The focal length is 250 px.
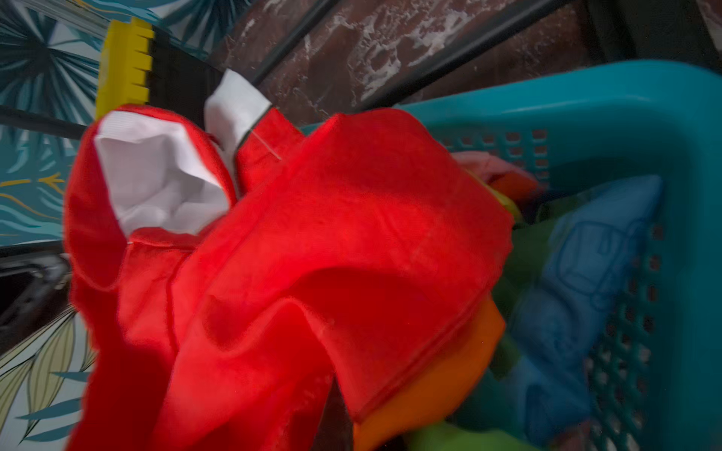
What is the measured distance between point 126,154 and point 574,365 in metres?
0.261

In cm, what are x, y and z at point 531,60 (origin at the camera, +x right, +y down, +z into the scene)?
(13.6, -11.6, 19.5)

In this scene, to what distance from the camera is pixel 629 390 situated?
0.098m

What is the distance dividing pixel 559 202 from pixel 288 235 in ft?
0.388

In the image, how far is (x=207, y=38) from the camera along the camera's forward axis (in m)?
0.631

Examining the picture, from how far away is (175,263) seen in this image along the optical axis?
0.142 m

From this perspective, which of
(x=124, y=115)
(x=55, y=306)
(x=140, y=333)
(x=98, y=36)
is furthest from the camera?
(x=98, y=36)

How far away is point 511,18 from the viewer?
0.577 ft

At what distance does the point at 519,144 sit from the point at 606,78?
0.037 meters

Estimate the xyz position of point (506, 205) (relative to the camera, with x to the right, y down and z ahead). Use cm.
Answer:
(7.4, -0.8, 12.4)

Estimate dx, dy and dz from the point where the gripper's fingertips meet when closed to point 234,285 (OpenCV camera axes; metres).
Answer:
(-0.048, -0.027, 0.005)

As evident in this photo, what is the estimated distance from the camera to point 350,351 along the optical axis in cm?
6.4

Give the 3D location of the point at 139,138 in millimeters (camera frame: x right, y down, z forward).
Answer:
(-140, -51, 165)

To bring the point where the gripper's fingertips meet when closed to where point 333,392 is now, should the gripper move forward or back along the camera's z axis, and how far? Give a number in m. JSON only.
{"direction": "back", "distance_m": 0.022}

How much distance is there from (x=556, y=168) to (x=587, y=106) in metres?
0.038

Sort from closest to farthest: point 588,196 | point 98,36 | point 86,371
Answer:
point 588,196, point 86,371, point 98,36

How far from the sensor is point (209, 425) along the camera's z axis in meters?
0.101

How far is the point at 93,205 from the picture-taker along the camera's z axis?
0.161m

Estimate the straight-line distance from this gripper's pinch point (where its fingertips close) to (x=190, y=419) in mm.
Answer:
73

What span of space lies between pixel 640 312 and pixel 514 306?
4.0 centimetres

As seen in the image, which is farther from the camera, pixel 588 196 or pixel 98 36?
pixel 98 36

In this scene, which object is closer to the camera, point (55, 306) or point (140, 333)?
point (140, 333)

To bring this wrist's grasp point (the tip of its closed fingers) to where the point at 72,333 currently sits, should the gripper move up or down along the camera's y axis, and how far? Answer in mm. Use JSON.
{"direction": "down", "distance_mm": 167}

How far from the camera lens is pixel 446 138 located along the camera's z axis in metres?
0.135

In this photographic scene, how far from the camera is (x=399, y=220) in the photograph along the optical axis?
8.3 centimetres

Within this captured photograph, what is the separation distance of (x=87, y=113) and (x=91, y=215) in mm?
635
